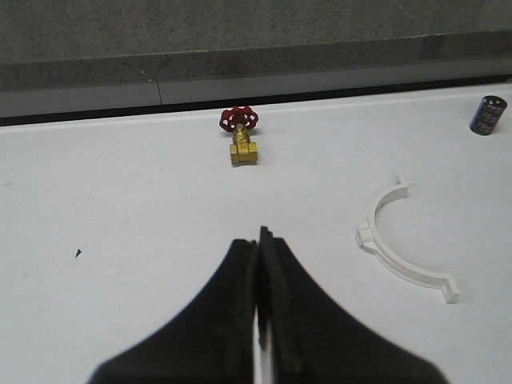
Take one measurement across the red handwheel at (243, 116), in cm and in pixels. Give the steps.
Real span ≈ 5.0 cm
Edges: (220, 120), (257, 115)
Span in pixels = √((257 − 220)² + (120 − 115)²) = 37 px
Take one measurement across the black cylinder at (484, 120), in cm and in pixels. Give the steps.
Real span ≈ 5.3 cm
Edges: (478, 134), (497, 97)
Span in pixels = √((497 − 478)² + (134 − 97)²) = 42 px
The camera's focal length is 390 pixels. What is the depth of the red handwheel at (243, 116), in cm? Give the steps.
Distance = focal length × real span ÷ span in pixels = 390 × 5.0 ÷ 37 = 52.7 cm
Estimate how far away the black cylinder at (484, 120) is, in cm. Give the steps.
Distance = focal length × real span ÷ span in pixels = 390 × 5.3 ÷ 42 = 49.2 cm
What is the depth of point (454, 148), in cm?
51.1
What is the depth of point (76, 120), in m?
0.565
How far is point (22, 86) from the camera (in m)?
0.515
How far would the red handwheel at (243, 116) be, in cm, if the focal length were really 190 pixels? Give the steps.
Distance = focal length × real span ÷ span in pixels = 190 × 5.0 ÷ 37 = 25.7 cm
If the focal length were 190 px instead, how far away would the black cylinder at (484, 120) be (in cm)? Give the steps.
Distance = focal length × real span ÷ span in pixels = 190 × 5.3 ÷ 42 = 24.0 cm
